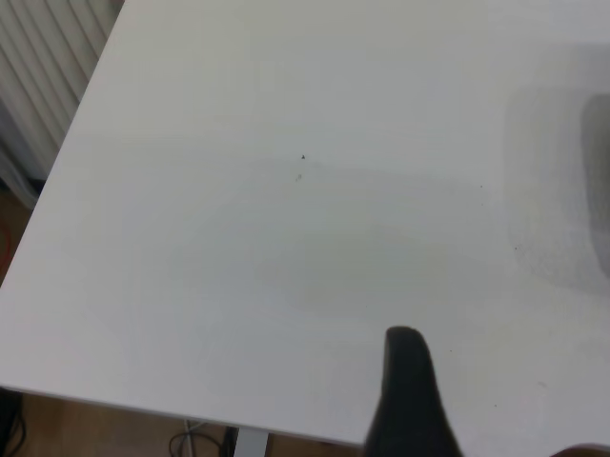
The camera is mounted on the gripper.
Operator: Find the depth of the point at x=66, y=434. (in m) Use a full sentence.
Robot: In this image, the depth of the point at x=66, y=434 is roughly 1.204 m.
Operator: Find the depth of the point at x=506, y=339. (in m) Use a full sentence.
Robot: In this image, the depth of the point at x=506, y=339 is roughly 0.435 m.
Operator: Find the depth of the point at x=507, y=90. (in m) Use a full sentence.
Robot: In this image, the depth of the point at x=507, y=90 is roughly 0.543 m.
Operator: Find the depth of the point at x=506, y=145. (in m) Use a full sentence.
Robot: In this image, the depth of the point at x=506, y=145 is roughly 0.515 m.
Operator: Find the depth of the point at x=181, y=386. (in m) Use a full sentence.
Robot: In this image, the depth of the point at x=181, y=386 is roughly 0.422 m.
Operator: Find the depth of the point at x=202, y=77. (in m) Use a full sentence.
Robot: In this image, the depth of the point at x=202, y=77 is roughly 0.554 m.
